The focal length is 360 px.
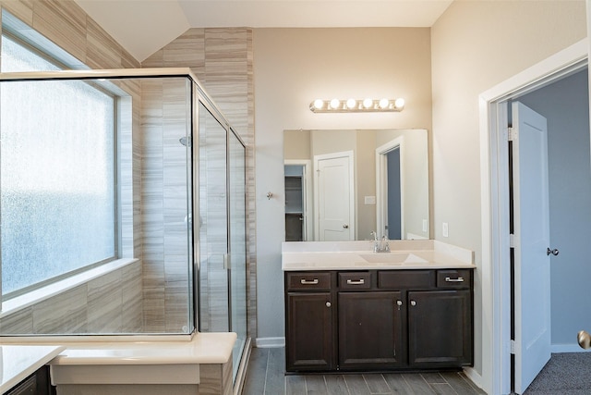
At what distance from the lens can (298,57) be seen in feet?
10.5

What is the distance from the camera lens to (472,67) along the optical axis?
8.20 ft

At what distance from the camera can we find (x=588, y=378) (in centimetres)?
252

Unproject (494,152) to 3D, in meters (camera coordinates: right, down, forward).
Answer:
(1.27, -0.29, 2.29)

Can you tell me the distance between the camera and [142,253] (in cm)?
234

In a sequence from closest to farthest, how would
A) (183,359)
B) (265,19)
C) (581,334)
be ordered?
1. (581,334)
2. (183,359)
3. (265,19)

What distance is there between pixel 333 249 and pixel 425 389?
1270 millimetres

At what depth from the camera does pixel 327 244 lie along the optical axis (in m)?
3.22

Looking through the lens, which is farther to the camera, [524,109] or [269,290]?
[269,290]

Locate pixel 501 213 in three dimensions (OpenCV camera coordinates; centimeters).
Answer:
(132, 10, 229)

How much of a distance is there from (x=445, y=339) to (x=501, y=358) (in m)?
0.37

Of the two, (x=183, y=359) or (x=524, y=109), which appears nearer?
(x=183, y=359)

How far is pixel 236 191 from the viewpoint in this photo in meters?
2.82

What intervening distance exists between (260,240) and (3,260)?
74.4 inches

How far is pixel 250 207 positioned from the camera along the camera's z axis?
321 centimetres

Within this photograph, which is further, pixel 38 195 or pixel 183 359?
pixel 38 195

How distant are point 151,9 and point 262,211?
1.78 meters

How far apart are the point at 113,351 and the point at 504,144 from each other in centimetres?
243

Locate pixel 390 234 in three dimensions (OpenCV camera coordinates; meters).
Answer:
(0.85, 0.33, 3.22)

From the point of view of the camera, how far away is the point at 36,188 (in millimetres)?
1787

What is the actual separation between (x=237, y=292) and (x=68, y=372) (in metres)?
1.51

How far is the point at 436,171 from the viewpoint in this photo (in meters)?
3.13

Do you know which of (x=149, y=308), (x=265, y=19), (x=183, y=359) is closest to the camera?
(x=183, y=359)
